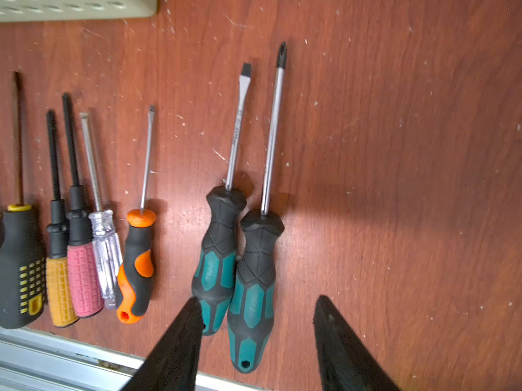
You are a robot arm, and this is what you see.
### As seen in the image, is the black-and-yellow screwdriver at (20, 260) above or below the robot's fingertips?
Above.

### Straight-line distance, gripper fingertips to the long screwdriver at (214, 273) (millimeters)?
70 mm.

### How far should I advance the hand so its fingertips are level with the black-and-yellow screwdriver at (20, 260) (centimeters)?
7.5 cm.

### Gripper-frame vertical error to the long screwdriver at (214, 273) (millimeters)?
Down by 34 mm.

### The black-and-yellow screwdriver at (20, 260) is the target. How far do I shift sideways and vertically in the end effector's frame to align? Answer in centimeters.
Left by 19.3 cm; down by 4.9 cm.

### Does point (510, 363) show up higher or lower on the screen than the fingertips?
Lower.

